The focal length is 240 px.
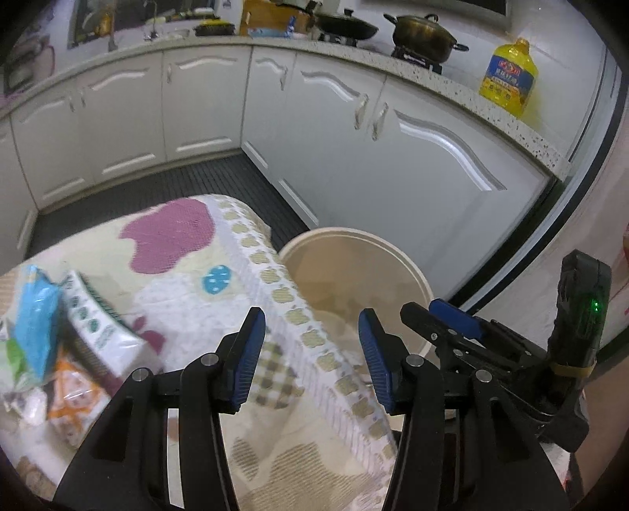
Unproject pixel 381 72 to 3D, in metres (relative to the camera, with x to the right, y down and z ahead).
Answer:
(0.175, -0.464, 0.461)

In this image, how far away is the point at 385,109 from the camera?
0.502 meters

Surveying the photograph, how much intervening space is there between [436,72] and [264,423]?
97.0cm

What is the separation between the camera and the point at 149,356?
140 mm

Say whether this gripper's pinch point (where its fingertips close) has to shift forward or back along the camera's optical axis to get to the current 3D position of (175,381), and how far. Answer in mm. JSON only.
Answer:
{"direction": "back", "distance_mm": 62}

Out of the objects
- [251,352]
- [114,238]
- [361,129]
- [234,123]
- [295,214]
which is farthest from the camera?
[234,123]

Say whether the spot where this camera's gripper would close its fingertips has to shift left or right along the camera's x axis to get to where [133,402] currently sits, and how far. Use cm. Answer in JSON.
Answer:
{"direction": "left", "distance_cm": 5.6}

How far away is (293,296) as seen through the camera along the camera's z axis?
239 mm

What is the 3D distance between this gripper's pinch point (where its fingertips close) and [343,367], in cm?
10.0

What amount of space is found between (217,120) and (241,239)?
1205 millimetres

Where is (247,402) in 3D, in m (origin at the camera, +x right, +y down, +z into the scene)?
(-0.051, 0.116, 0.164)

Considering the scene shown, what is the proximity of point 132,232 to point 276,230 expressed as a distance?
0.761 m

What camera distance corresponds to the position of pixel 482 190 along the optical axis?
0.385m

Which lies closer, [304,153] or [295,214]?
[304,153]

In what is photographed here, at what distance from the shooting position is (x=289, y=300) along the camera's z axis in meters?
0.235

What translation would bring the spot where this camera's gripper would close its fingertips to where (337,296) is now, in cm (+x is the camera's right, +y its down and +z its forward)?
(5.8, 5.4, 41.1)

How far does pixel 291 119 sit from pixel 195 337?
0.892 meters

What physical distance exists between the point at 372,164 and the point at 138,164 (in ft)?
3.973

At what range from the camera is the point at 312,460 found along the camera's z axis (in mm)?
140

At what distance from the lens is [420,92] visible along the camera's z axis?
1.337 ft

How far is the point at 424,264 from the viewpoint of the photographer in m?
0.574

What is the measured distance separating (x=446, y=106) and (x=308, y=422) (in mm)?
572

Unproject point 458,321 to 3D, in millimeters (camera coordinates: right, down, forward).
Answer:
(131, 57, 181)

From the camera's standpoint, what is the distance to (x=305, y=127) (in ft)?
2.583

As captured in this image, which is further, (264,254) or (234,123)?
(234,123)

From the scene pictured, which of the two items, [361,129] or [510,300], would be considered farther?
[361,129]

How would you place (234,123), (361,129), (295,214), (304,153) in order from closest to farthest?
(361,129) < (304,153) < (295,214) < (234,123)
